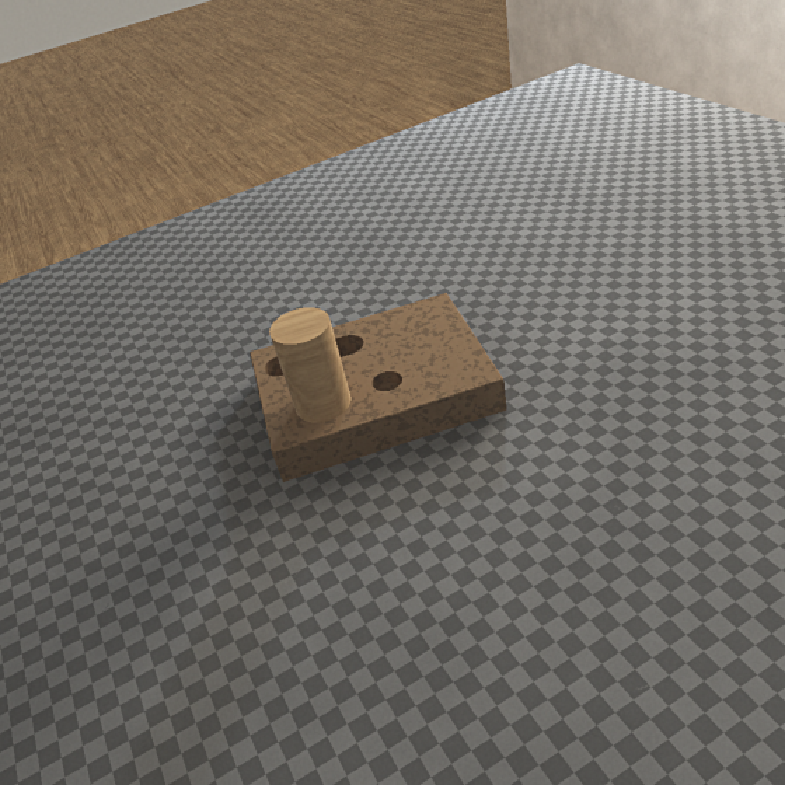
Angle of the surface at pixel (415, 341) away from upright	90 degrees
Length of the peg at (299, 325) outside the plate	1.9 inches
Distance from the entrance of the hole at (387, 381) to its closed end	0.3 inches
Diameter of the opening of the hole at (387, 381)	0.6 inches
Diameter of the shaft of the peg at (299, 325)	1.1 inches
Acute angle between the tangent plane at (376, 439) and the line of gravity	0 degrees
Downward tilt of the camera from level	40 degrees
